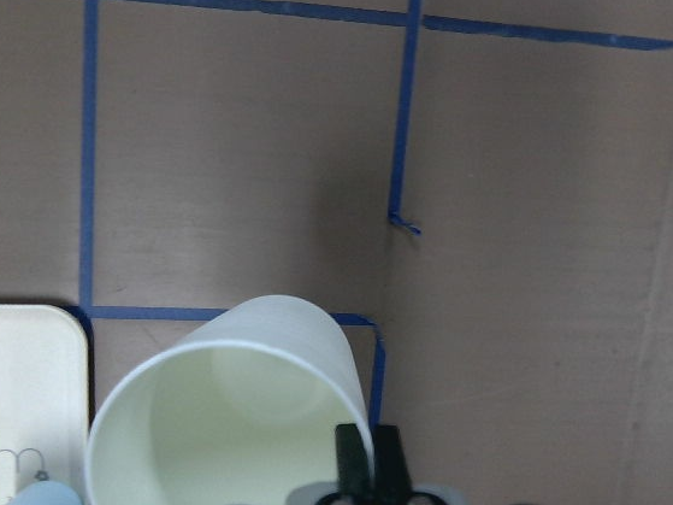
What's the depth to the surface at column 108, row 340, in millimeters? about 444 mm
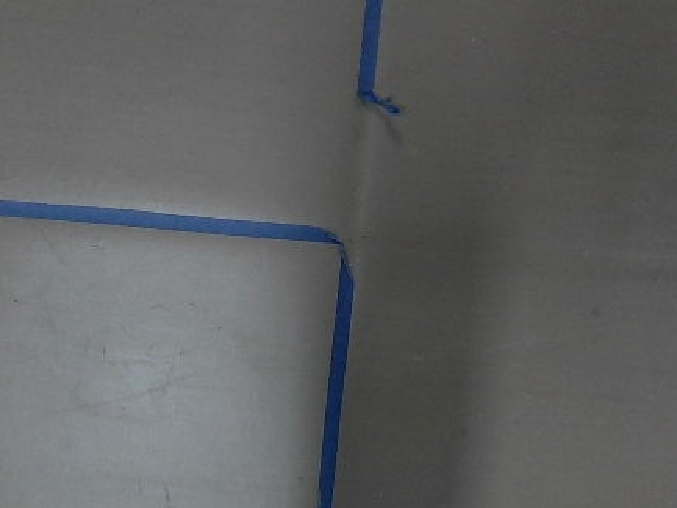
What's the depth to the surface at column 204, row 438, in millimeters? about 463 mm
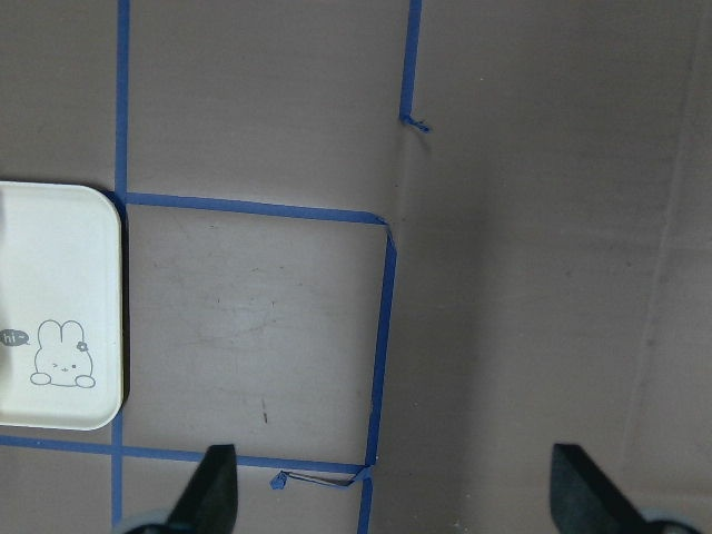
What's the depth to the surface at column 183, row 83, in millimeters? about 433 mm
